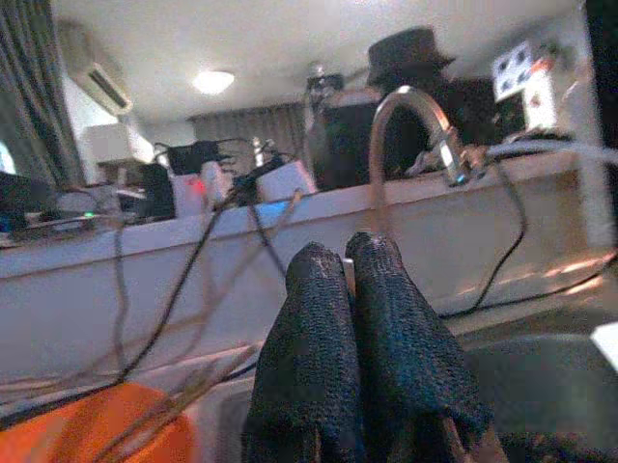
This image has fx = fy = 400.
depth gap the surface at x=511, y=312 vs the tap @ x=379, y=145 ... 10.0 centimetres
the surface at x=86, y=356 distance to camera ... 47.8 centimetres
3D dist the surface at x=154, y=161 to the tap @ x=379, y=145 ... 31.4 centimetres
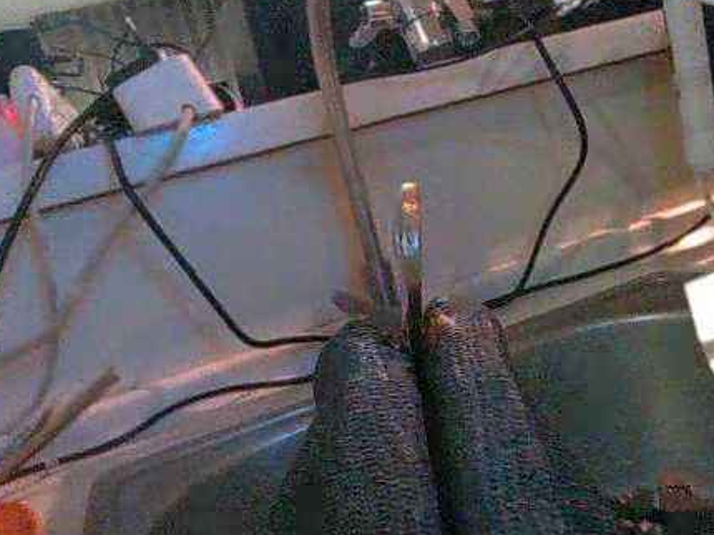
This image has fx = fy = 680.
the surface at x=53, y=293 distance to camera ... 49.8 centimetres
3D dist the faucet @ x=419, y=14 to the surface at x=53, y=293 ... 33.4 centimetres
